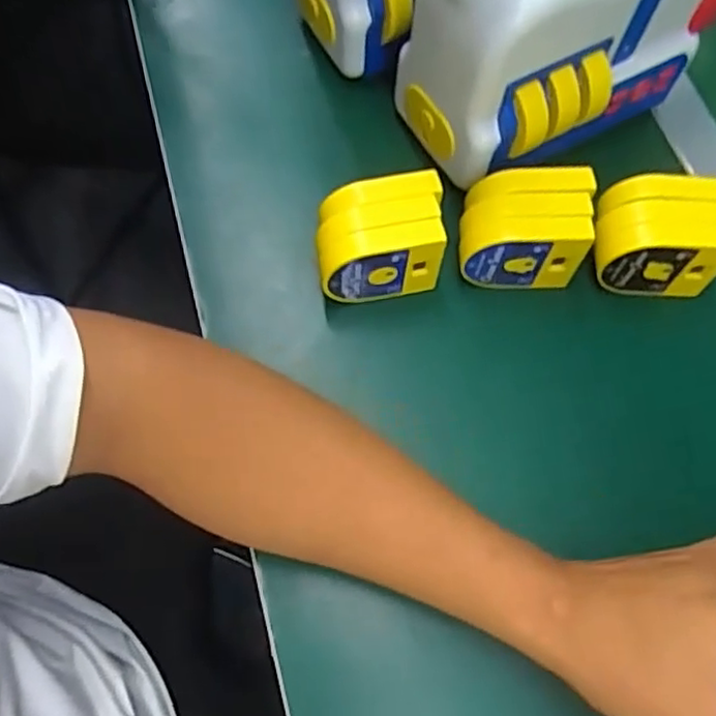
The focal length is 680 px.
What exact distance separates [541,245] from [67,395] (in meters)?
0.266

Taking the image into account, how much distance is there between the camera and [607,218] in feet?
1.365

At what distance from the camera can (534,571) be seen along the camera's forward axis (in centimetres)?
31.3

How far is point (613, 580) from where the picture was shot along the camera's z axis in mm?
309

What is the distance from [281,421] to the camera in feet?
1.091

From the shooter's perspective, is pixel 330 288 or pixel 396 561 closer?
pixel 396 561

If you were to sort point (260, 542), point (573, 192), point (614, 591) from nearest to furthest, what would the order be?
point (614, 591) → point (260, 542) → point (573, 192)

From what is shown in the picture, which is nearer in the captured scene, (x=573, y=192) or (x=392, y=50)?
(x=573, y=192)

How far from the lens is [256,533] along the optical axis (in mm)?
341

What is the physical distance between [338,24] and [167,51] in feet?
0.572

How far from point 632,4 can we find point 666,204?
0.113 metres

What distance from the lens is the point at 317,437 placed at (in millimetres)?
334

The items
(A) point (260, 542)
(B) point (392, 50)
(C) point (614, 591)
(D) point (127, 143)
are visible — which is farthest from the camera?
(D) point (127, 143)

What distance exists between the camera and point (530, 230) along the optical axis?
0.391 metres

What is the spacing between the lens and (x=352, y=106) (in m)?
0.488

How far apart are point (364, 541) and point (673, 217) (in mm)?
260

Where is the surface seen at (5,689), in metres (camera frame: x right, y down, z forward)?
(-0.169, 0.159, 0.325)

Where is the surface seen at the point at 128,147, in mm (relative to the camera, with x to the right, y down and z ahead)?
(-258, -237, 765)

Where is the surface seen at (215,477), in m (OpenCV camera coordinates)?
(-0.069, 0.058, 0.329)

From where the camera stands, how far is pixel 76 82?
701mm

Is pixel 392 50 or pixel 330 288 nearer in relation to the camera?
pixel 330 288

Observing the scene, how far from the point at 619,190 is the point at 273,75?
0.891 ft
